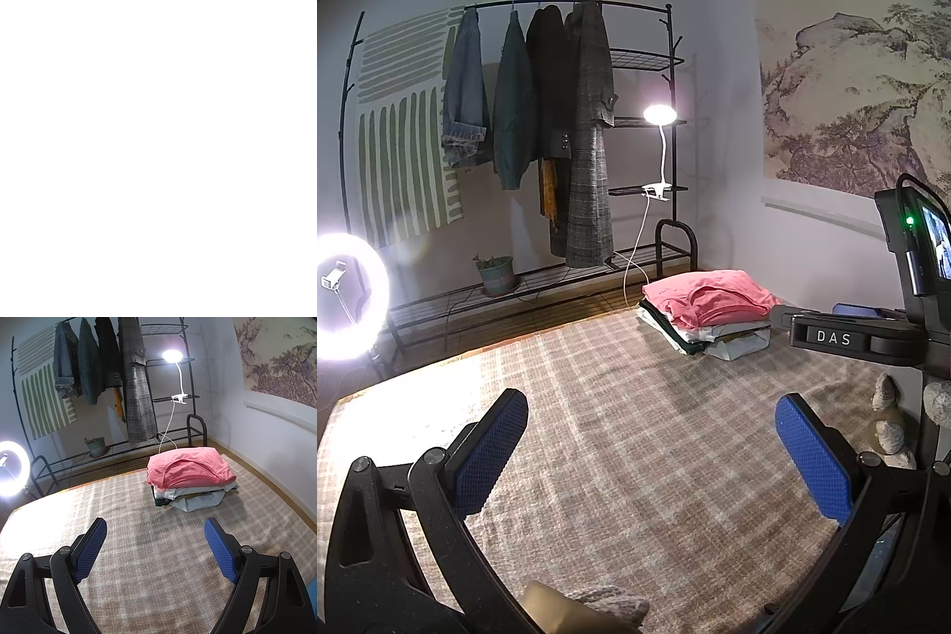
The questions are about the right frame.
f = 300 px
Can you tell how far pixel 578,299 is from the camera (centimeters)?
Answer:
~145.7 centimeters.
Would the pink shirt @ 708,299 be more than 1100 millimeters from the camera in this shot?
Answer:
No.
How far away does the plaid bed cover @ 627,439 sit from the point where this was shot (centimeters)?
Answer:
~38.1 centimeters.
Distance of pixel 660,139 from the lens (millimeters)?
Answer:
~1470 millimeters.
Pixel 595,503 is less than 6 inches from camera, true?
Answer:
No.
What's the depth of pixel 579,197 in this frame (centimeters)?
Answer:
~88.7 centimeters.
